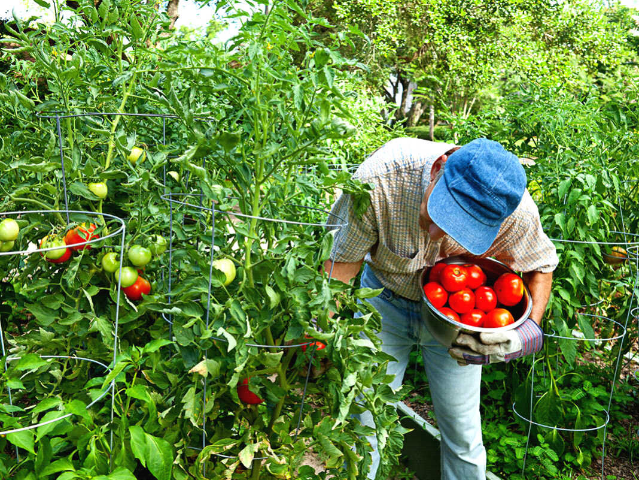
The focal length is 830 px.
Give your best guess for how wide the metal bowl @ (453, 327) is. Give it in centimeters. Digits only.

26.7

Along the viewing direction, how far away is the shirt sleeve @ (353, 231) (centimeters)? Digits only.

205.4

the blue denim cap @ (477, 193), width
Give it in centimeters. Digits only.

17.3

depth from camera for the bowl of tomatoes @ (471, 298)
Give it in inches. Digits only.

82.1

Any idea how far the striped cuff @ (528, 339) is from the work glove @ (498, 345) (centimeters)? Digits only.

10.1

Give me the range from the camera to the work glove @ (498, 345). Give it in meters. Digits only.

1.963

